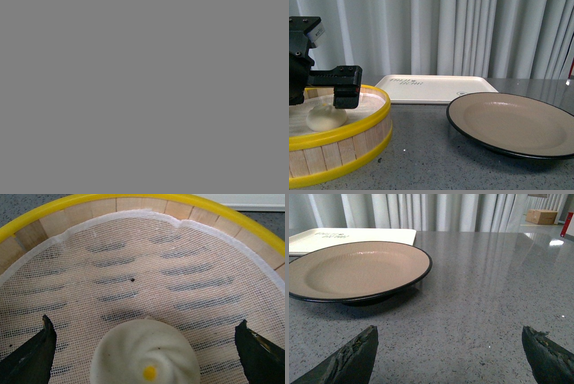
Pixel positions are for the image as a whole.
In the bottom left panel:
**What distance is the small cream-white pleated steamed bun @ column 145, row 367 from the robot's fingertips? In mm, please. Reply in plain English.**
The Euclidean distance from the gripper fingertips to the small cream-white pleated steamed bun @ column 145, row 367 is 16mm.

